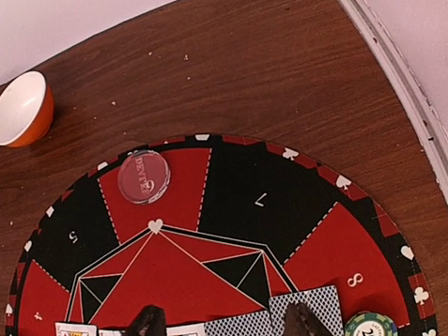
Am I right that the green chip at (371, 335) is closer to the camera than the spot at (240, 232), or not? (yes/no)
Yes.

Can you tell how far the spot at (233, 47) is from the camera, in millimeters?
377 mm.

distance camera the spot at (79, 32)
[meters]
0.458 m.

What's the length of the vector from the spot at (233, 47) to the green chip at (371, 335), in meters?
0.346 m.

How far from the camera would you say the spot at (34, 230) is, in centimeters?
35.7 cm.

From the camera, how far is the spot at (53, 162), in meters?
0.389 m.

